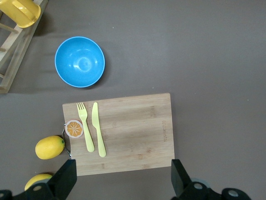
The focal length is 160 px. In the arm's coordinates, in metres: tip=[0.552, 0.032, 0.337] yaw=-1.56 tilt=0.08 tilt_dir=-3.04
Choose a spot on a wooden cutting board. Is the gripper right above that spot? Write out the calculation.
Wooden cutting board: pixel (133, 125)
Where the gripper would land: (130, 104)
Offset right in the image ≈ 0.009 m
Offset up in the image ≈ -0.064 m
Image right, in the arm's axes = (cos(yaw), sin(yaw)) = (cos(-1.56), sin(-1.56)) = (0.011, -1.000)
Image up, in the arm's axes = (-sin(yaw), cos(yaw)) = (1.000, 0.011)
Move = offset right * image right + offset up * image up = 0.009 * (0.011, -1.000) + (-0.064) * (1.000, 0.011) = (-0.064, -0.010) m
Goal = tip + move = (0.552, 0.032) + (-0.064, -0.010) = (0.488, 0.022) m
Distance to move = sqrt((-0.064)^2 + (-0.010)^2) = 0.065 m
Lined up (within 0.02 m)? 0.065 >= 0.02, so no
